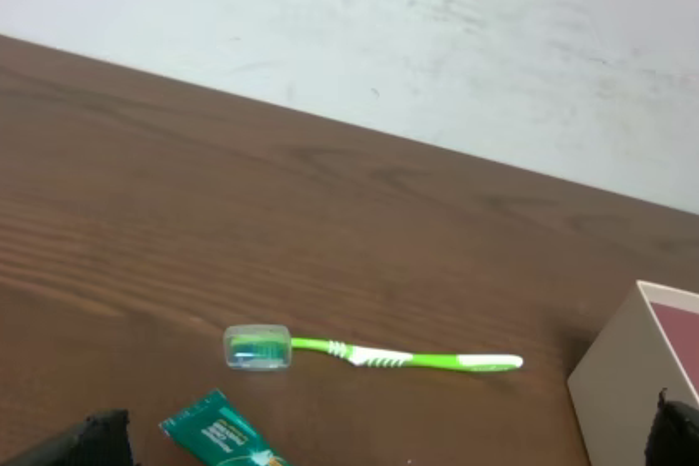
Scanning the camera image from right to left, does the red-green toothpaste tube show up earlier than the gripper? no
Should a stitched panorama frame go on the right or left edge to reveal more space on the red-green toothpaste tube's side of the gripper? left
